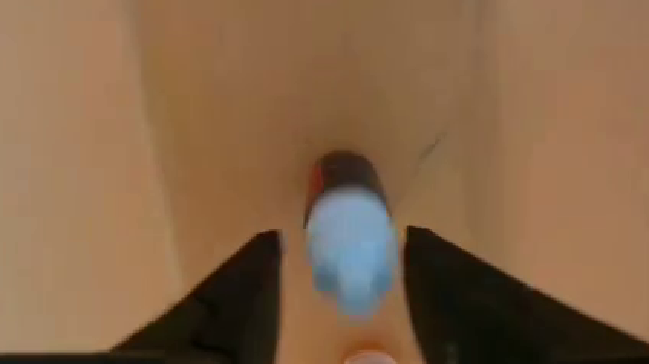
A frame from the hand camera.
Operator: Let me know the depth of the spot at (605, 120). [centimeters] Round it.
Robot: 13 cm
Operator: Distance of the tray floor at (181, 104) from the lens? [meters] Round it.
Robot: 0.12 m
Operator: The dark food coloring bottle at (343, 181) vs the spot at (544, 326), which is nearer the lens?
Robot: The spot at (544, 326)
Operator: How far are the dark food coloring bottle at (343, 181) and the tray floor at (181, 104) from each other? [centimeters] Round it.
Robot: 5 cm
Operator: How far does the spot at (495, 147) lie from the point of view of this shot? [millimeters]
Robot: 126 mm
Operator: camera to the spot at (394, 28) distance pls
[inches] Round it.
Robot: 5 in
